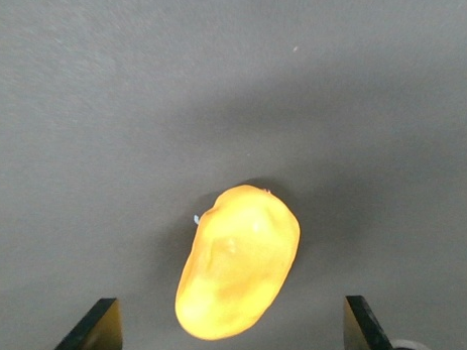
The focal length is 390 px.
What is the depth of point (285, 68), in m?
0.234
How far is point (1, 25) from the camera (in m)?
0.209
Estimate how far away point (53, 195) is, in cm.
23.6
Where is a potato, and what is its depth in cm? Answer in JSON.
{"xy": [237, 260], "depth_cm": 21.1}
